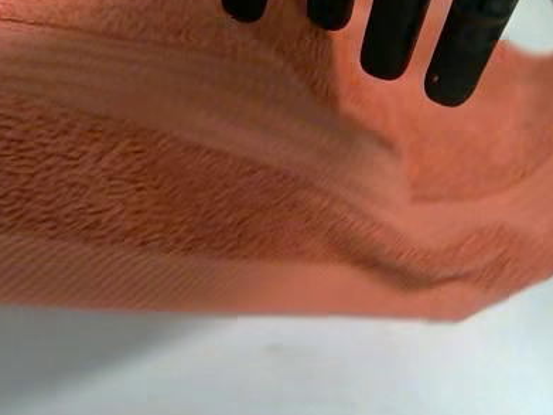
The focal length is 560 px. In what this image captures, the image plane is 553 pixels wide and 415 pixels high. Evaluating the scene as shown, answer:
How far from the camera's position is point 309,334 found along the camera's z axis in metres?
0.17

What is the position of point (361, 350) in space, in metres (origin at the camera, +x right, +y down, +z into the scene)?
(0.027, 0.045, 0.181)

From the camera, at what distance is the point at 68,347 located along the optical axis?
122mm

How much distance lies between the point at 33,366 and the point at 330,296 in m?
0.09

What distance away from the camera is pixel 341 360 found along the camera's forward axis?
17.3 centimetres

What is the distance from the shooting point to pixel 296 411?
0.505 feet

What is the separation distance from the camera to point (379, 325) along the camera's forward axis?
192mm

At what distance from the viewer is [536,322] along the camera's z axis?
0.856ft

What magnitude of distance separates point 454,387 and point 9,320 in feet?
0.50

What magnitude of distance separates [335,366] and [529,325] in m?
0.13

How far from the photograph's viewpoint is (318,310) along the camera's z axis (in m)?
0.17

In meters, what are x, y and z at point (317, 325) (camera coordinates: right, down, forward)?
(0.012, 0.036, 0.173)

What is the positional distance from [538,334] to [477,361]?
55mm

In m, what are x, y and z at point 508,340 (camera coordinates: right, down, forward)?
(0.096, 0.055, 0.239)

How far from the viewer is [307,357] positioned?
165mm

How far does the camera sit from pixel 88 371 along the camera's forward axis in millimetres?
122
